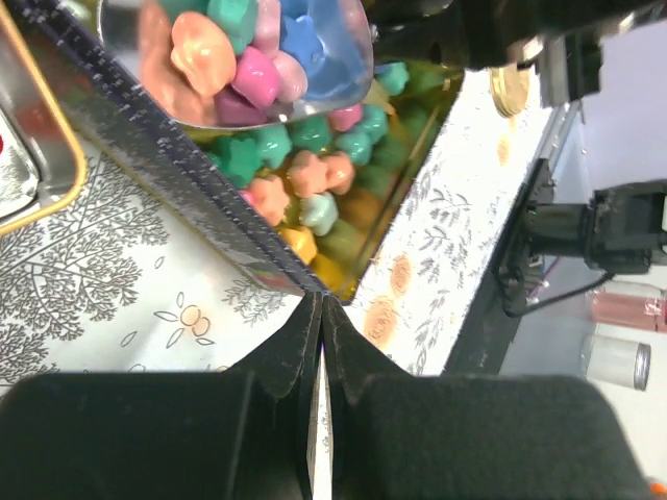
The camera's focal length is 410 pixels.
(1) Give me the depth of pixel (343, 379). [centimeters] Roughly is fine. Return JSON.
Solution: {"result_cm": 7}
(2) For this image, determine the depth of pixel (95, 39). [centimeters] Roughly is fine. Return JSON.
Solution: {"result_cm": 10}
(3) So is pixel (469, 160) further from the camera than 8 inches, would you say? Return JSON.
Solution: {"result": true}
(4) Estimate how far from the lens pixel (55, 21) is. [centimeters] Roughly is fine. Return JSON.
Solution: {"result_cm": 10}
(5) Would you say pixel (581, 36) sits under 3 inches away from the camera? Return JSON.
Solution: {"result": false}
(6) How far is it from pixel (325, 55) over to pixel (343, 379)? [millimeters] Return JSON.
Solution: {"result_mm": 150}
